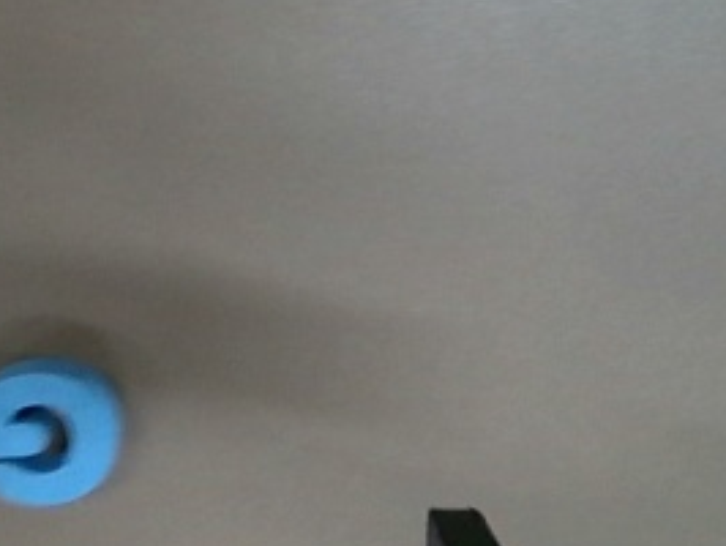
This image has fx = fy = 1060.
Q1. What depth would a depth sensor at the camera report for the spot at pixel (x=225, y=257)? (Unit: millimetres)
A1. around 222 mm

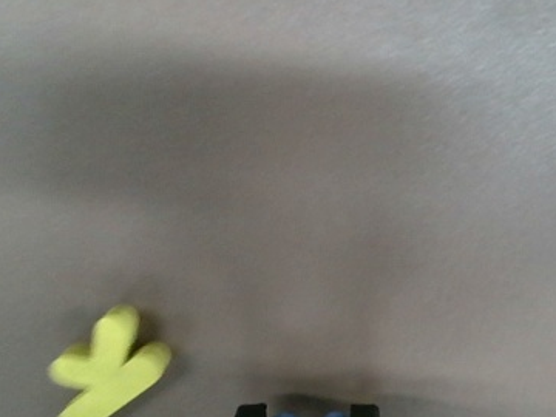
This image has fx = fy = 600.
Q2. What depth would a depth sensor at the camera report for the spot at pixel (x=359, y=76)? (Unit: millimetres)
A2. around 144 mm

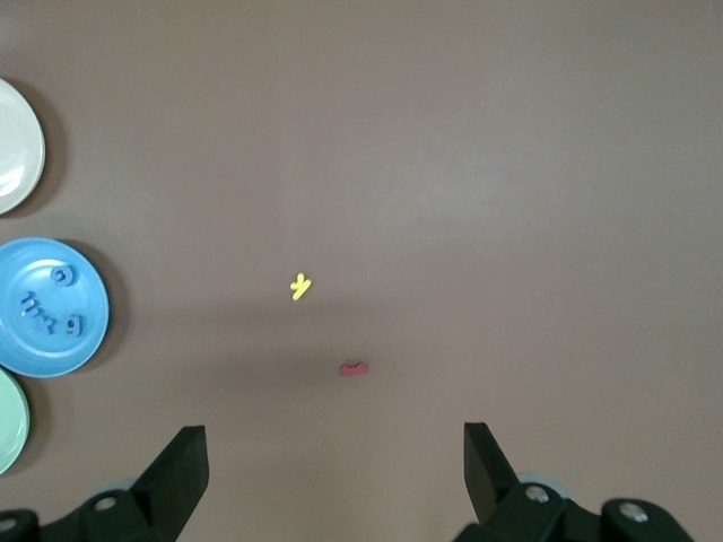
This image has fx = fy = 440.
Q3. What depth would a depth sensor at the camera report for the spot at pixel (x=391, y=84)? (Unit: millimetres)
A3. around 594 mm

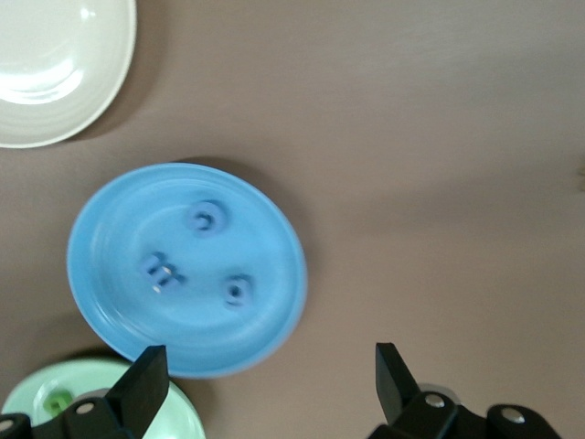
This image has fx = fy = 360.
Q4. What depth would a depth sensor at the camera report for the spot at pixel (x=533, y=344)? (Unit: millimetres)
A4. around 357 mm

